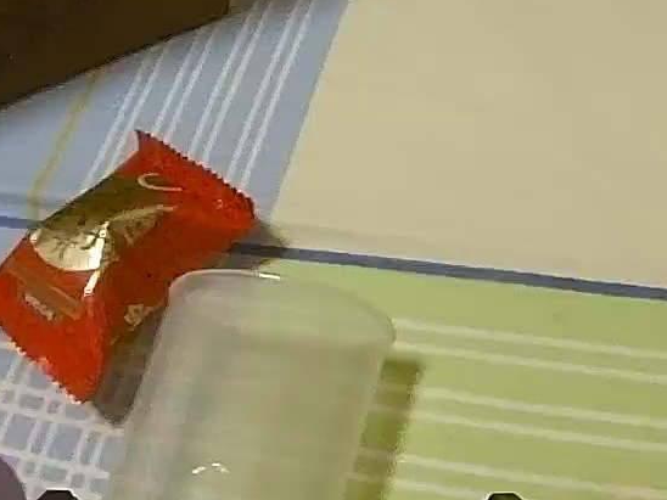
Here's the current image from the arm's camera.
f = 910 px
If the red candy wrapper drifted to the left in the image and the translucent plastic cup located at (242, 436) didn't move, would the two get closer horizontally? no
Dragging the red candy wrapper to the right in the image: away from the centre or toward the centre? toward the centre
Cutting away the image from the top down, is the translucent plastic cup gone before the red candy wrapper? no
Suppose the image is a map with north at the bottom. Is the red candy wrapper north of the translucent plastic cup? no
